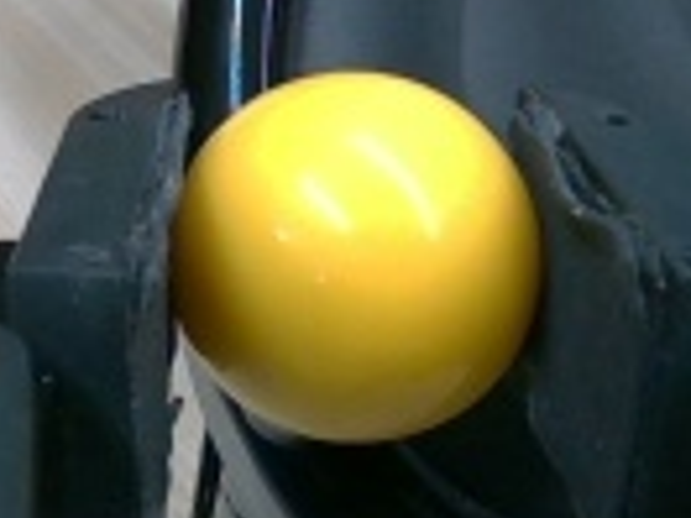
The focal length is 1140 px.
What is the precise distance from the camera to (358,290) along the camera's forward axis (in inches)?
3.42

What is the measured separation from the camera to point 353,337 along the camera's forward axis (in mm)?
88

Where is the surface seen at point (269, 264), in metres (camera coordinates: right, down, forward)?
(-0.006, 0.000, 0.087)

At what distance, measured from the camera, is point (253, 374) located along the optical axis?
91mm

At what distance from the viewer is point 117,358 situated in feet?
0.239

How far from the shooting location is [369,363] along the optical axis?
0.290ft

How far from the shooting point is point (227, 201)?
0.292ft

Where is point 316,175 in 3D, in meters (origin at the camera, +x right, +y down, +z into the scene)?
(-0.002, -0.007, 0.087)

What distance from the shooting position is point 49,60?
0.877 ft

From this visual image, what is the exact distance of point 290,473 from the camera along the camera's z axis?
101mm

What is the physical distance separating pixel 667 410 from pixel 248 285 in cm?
3.1

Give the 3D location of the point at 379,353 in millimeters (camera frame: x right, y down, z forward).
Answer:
(2, 7, 88)

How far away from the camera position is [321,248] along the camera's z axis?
0.087m
